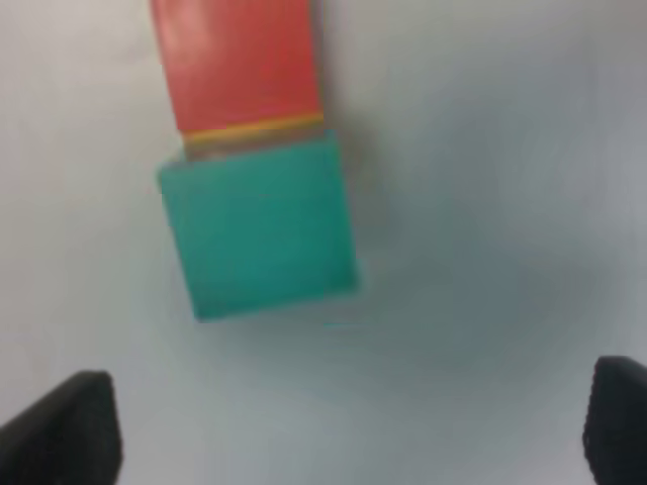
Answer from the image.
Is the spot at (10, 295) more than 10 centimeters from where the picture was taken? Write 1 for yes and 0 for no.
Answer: 1
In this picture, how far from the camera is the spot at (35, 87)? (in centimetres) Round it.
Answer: The distance from the camera to the spot at (35, 87) comes out to 20 centimeters.
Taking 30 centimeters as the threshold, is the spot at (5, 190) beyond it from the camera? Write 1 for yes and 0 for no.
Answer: 0
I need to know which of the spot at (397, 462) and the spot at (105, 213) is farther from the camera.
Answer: As for the spot at (397, 462) and the spot at (105, 213), the farther away is the spot at (397, 462).
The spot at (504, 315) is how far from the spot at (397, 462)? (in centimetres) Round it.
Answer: In the real scene, the spot at (397, 462) and the spot at (504, 315) are separated by 8 centimeters, point to point.
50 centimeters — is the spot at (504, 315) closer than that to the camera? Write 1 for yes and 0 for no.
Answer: 1
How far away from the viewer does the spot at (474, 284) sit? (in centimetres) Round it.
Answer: The distance from the camera to the spot at (474, 284) comes out to 24 centimeters.
